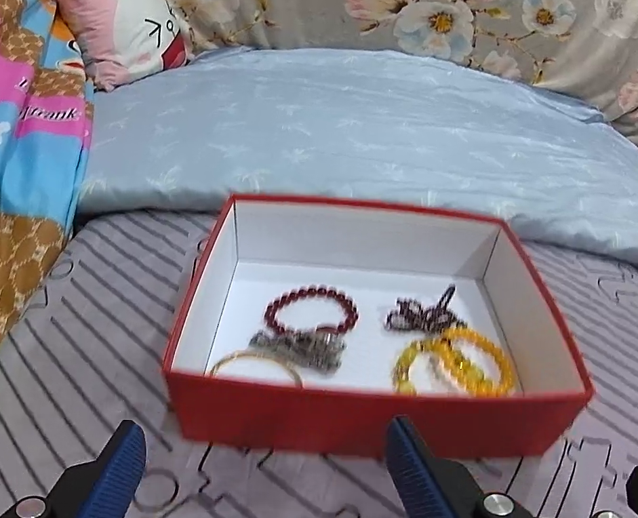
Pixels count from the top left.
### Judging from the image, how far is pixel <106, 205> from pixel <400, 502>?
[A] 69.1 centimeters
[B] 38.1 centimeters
B

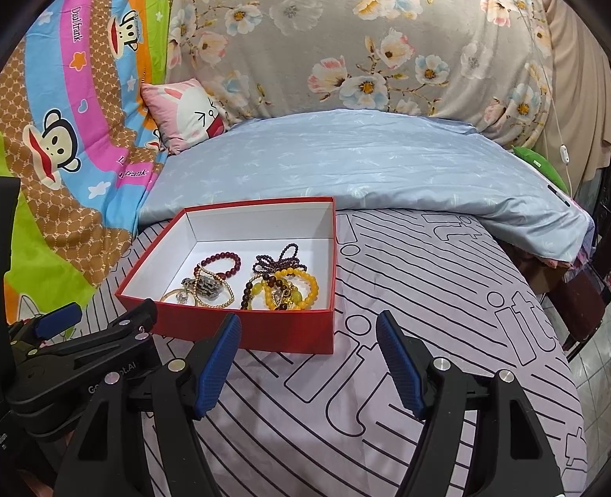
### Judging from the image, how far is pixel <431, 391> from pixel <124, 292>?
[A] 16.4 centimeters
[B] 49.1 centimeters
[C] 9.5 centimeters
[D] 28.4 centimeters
D

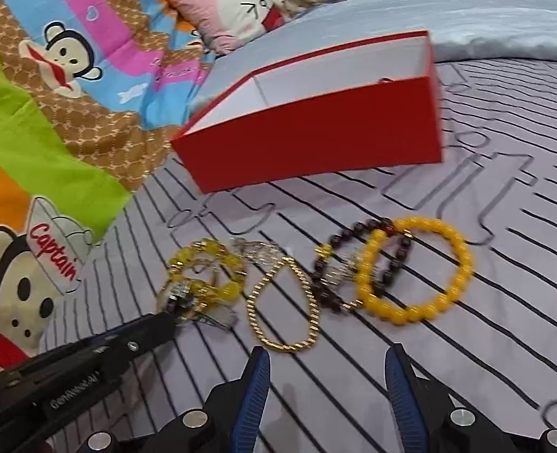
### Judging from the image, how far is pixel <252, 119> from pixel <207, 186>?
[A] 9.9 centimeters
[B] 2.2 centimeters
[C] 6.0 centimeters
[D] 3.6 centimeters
A

